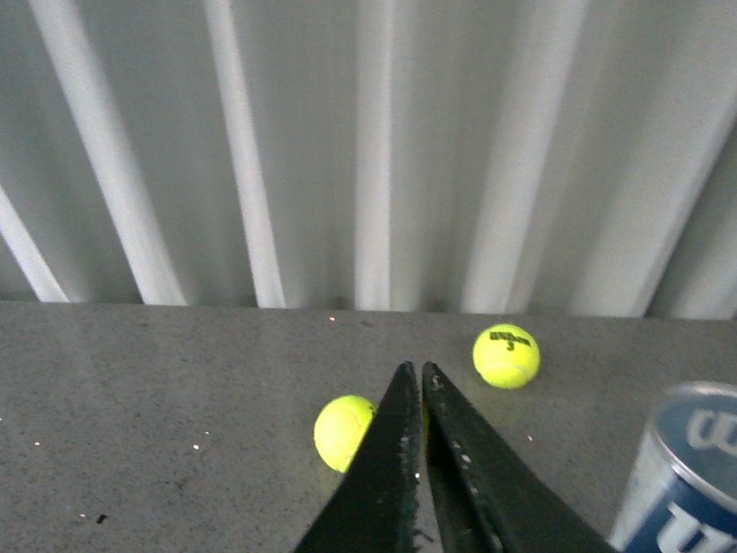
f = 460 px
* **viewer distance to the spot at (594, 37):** 424 millimeters
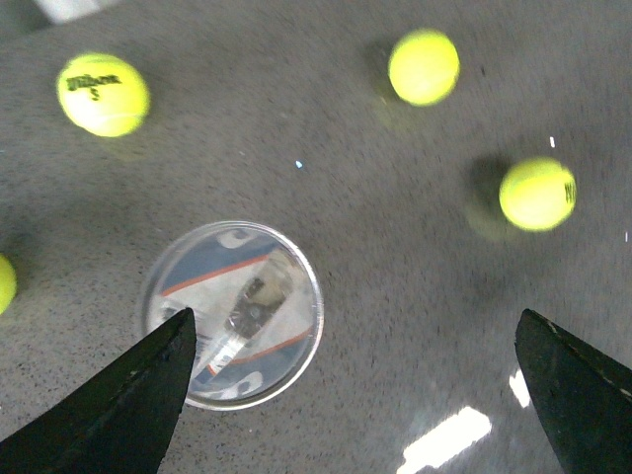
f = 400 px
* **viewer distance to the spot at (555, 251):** 416 millimeters
